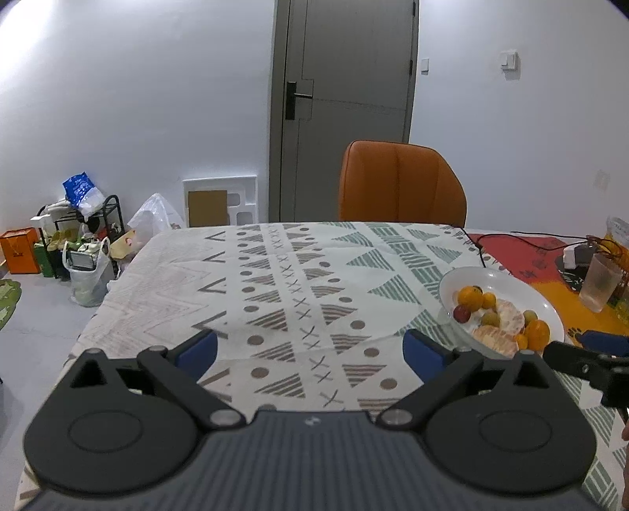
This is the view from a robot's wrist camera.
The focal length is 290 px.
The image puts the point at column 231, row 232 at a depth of 0.555 m.
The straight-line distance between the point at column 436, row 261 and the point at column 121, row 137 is 1.799 m.
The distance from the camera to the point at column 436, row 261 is 0.502 m.
